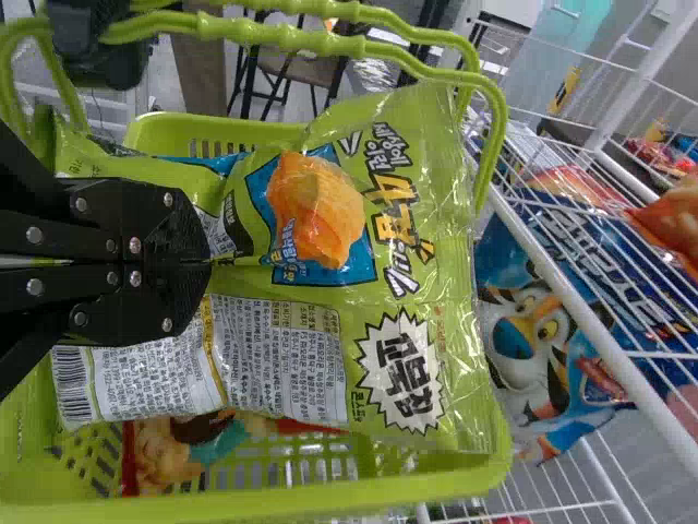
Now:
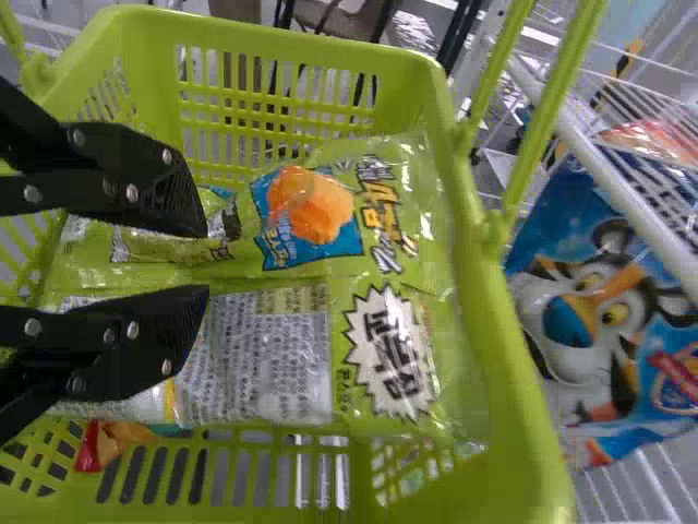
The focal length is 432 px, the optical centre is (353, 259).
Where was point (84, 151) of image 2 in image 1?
moved
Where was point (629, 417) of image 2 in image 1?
[566, 413]
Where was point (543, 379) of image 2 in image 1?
[497, 388]
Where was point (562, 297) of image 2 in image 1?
[506, 318]
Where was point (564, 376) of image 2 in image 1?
[513, 384]
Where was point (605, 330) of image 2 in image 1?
[542, 343]
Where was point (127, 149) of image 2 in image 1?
moved
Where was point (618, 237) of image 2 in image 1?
hidden
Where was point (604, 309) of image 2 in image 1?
[540, 326]
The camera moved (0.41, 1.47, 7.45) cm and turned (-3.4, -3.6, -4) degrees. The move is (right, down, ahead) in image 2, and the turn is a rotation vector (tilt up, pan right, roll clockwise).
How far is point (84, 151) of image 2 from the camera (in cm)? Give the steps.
Match in image 1: it moved, so can't triangulate
Estimated depth ≈ 11.1 cm
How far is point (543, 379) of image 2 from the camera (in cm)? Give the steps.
Match in image 1: (497, 388)
Lens distortion: small
Corrected for the turn = (497, 388) rotated by (3.4, 3.6, 4) degrees = (517, 374)
Shift in x = 517 − 543 = -26 px
Pixels from centre = 517 − 353 = 164 px
Depth = (focal length × move right − pixels from centre × move ahead) ÷ shift = (432 × 0.41 − 164 × 7.45) ÷ (-26) = (177.12 − 1221.8) ÷ (-26) = -1044.68 ÷ (-26) = 40.2 cm
